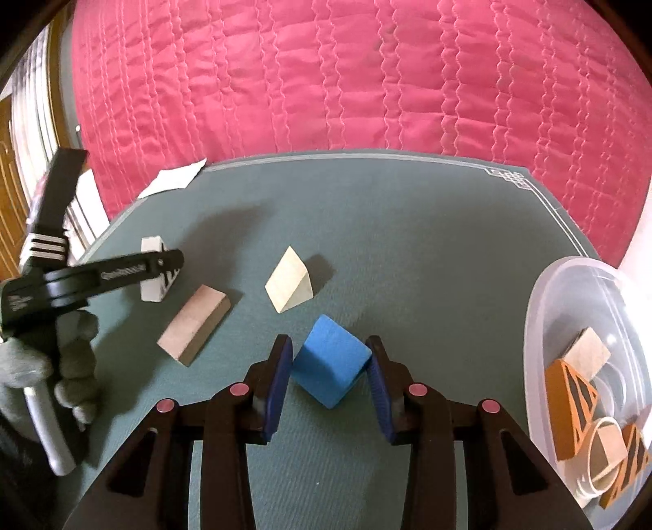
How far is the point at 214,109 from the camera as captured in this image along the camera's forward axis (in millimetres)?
378

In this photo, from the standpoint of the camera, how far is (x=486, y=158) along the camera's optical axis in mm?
349

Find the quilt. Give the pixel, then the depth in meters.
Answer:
(366,82), 0.317 meters

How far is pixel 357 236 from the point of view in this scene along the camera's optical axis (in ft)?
0.733

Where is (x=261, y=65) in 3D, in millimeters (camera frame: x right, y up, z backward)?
(-115, 370, -313)

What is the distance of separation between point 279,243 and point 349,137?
0.910 ft

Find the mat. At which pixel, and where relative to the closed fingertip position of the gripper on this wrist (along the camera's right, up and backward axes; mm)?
(407,228), offset (75, 82, -97)

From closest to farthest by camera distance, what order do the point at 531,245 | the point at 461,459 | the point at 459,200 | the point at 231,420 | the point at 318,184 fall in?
the point at 231,420, the point at 461,459, the point at 531,245, the point at 459,200, the point at 318,184

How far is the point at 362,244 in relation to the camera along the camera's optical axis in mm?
215

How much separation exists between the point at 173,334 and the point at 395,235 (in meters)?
0.198

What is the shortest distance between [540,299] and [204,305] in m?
0.223

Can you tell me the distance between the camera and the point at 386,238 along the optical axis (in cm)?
21.8

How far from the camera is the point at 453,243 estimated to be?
206 mm

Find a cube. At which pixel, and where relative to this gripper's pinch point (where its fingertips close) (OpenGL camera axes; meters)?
[332, 362], offset (0.002, -0.003, 0.018)

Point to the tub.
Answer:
(546, 294)

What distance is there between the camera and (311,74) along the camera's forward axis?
0.321 metres

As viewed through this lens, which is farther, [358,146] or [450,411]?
[358,146]

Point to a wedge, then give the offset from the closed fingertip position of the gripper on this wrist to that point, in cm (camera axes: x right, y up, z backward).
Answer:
[290, 279], offset (-2.4, 3.4, -3.2)

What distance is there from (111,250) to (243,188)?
0.756ft

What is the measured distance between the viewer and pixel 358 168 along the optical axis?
0.334m

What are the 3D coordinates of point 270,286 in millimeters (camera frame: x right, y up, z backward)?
(-41, -7, -183)

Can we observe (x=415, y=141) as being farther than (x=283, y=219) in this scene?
Yes

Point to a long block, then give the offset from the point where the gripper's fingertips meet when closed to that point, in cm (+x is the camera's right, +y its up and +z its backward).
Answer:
(195, 323), offset (-9.0, 0.4, -2.4)
